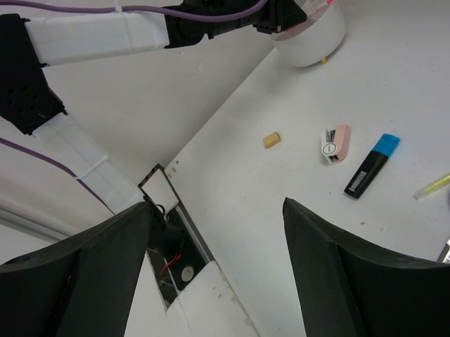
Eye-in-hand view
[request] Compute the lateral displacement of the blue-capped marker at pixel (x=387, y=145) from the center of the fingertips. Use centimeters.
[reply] 23 right
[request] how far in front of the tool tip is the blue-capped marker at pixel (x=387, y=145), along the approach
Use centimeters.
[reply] 20
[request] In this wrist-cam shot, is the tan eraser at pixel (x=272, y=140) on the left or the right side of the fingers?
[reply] right
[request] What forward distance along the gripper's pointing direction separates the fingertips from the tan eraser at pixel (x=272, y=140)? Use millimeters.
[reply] 323
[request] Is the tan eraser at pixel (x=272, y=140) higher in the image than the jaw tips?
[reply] yes
